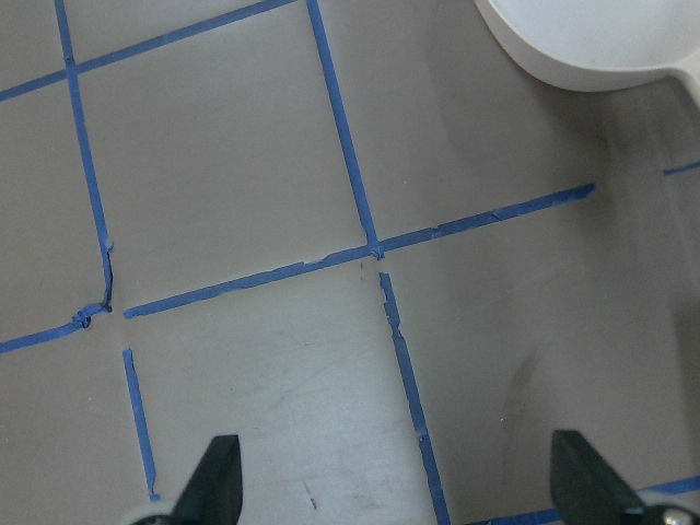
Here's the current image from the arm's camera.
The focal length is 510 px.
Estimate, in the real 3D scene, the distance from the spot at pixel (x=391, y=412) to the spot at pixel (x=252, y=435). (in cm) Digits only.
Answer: 12.1
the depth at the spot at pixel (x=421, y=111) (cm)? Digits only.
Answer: 43.2
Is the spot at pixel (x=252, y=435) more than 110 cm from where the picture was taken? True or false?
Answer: false
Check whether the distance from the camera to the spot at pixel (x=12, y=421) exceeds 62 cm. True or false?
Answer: false
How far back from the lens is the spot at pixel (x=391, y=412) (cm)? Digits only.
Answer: 41.8
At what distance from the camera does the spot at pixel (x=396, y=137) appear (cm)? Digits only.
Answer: 43.3
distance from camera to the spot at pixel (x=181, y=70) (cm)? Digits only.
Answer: 46.5
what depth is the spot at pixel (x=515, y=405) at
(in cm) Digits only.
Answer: 40.5
